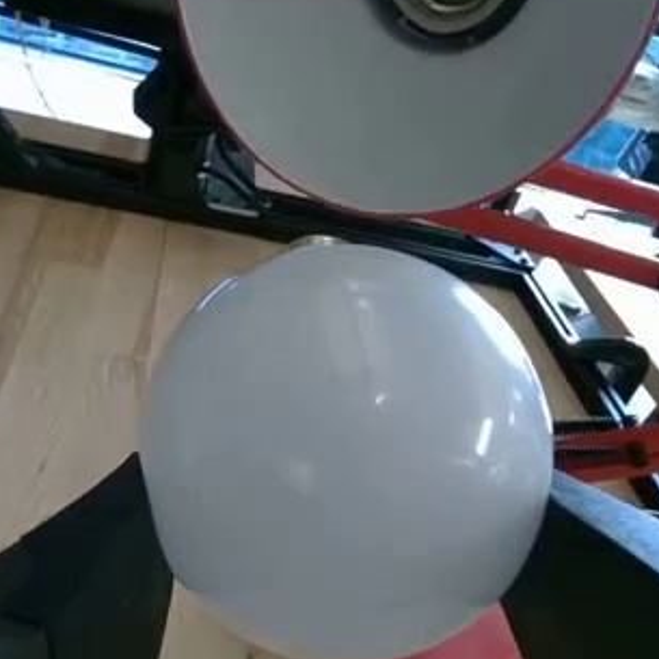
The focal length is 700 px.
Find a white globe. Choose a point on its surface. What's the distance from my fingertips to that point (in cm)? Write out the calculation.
Where the fingertips would meet: at (332, 477), depth ≈ 10.9 cm
White globe: at (348, 424), depth ≈ 7.7 cm
Ahead = object depth - fingertip depth = 7.7 - 10.9 = -3.2 cm
Right of the fingertips ≈ -0.1 cm
Down from the fingertips ≈ -1.1 cm
Total distance = sqrt(ahead^2 + right^2 + down^2) = sqrt((-3.2)^2 + (-0.1)^2 + (-1.1)^2) = 3.4 cm
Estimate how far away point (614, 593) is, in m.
0.070
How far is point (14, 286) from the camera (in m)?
0.523
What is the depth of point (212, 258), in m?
0.632
